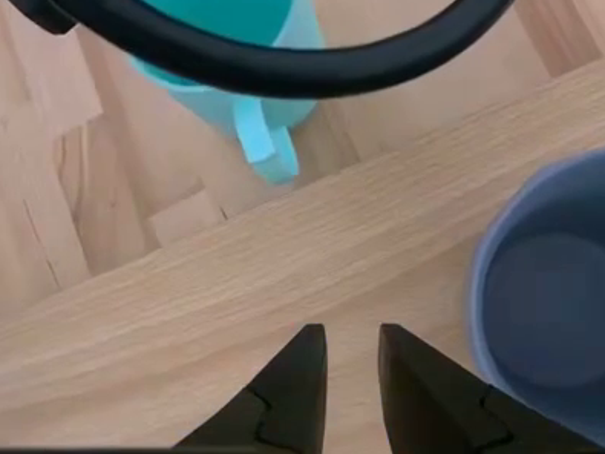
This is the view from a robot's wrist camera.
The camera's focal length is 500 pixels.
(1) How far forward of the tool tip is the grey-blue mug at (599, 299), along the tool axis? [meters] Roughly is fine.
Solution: 0.09 m
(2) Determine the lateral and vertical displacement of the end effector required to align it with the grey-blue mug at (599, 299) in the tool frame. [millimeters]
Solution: right 107 mm, then down 32 mm
